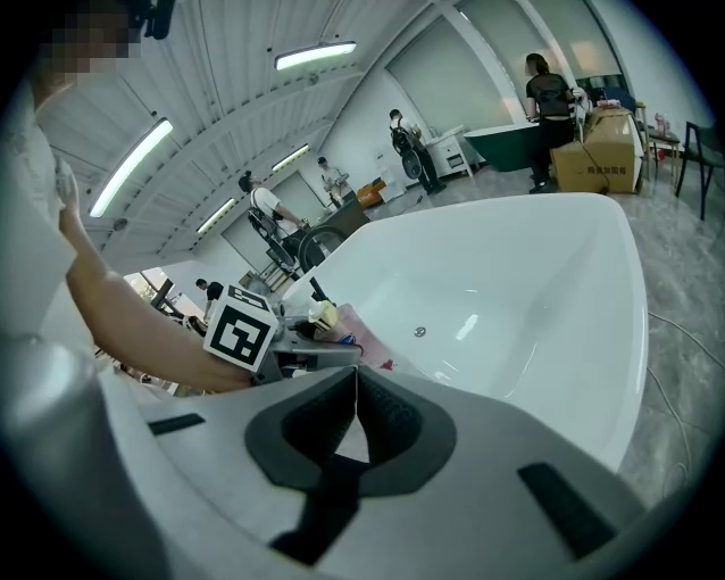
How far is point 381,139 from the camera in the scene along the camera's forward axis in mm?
3205

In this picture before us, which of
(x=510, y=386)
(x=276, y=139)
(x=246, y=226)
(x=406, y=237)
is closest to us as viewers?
(x=510, y=386)

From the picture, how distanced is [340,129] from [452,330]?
216.38 inches

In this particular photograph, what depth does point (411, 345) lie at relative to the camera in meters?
0.897

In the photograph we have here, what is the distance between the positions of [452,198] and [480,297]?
205.7 cm

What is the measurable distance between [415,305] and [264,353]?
3.317ft

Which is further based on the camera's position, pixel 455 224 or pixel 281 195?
pixel 281 195

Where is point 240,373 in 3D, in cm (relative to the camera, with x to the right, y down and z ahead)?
(-14.7, 10.2, 17.1)

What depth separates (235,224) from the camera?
14.172 feet

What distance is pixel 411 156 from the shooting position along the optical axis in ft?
7.964

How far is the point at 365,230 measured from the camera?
1.316 m

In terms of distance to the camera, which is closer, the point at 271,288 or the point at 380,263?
the point at 380,263

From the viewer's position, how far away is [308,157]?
178.27 inches

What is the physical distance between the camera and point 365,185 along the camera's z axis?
474.7 centimetres

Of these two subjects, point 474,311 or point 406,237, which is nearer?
point 474,311

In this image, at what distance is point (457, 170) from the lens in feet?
7.715

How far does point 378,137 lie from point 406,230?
3891 millimetres

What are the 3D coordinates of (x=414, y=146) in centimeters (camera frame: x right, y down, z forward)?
(86.1, -238.0, 227.5)

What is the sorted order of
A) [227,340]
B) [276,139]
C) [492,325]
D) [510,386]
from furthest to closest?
[276,139] → [492,325] → [510,386] → [227,340]

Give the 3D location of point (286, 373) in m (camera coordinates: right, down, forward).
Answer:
(-0.099, 0.110, 0.204)

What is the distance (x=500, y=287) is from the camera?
0.682 metres

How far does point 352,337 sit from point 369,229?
117.7 centimetres

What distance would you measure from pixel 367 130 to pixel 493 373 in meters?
4.942
